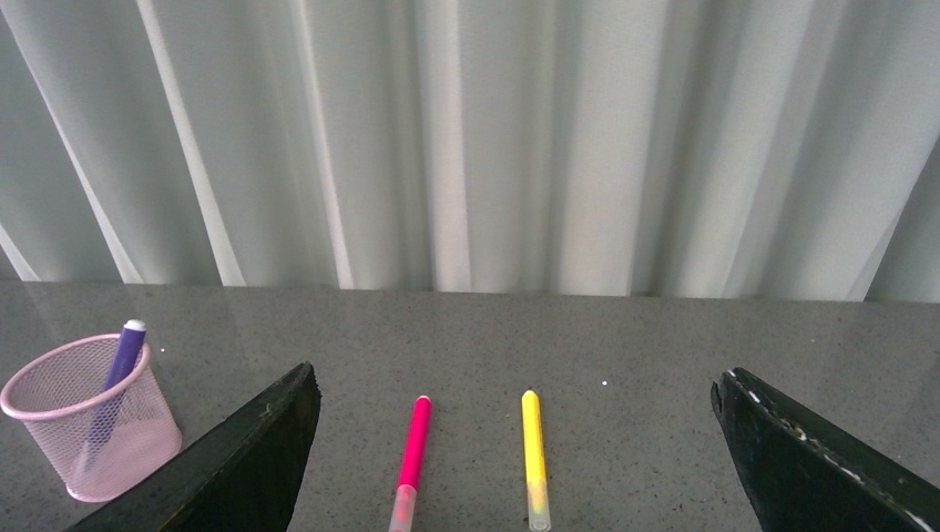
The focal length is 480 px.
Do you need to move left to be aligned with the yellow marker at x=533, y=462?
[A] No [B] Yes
[A] No
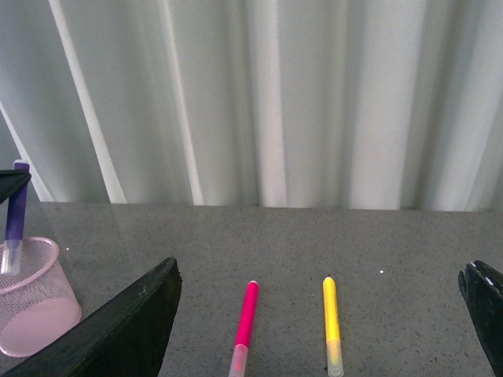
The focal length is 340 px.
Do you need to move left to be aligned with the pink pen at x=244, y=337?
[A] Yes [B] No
[A] Yes
